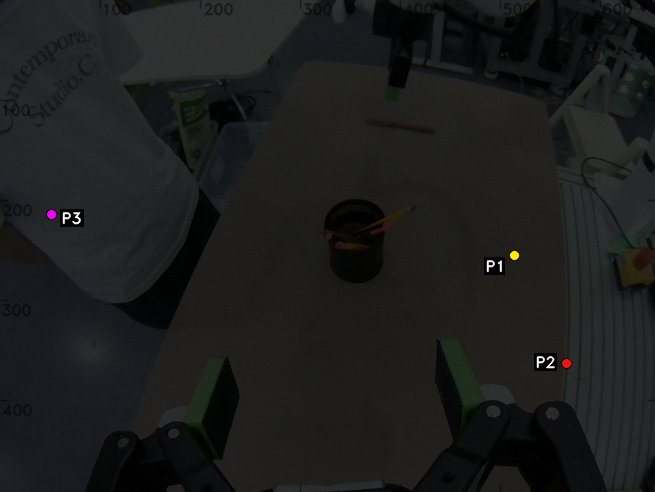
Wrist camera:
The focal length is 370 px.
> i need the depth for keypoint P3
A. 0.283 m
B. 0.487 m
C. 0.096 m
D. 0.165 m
B
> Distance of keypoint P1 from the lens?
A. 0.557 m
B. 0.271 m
A
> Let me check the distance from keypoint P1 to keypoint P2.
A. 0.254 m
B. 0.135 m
A
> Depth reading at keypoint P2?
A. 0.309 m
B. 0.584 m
B
